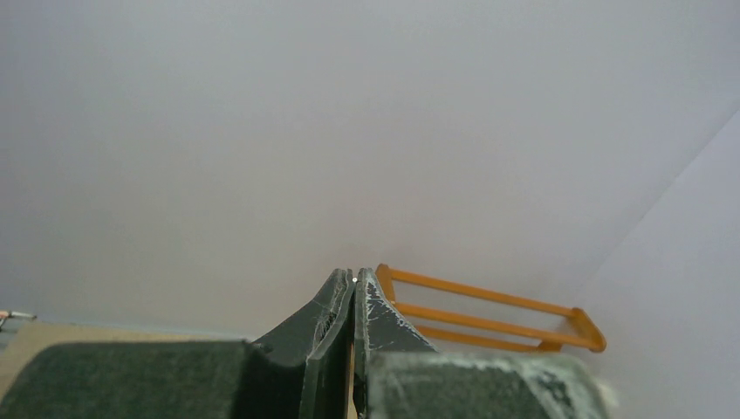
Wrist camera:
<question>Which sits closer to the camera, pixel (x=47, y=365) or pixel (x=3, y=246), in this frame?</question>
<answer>Pixel (x=47, y=365)</answer>
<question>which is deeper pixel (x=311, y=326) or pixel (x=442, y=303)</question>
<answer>Pixel (x=442, y=303)</answer>
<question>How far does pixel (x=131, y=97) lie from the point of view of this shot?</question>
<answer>0.506 m</answer>
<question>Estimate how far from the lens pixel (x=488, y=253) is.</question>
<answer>0.793 m</answer>
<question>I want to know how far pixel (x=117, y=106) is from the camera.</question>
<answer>0.510 m</answer>
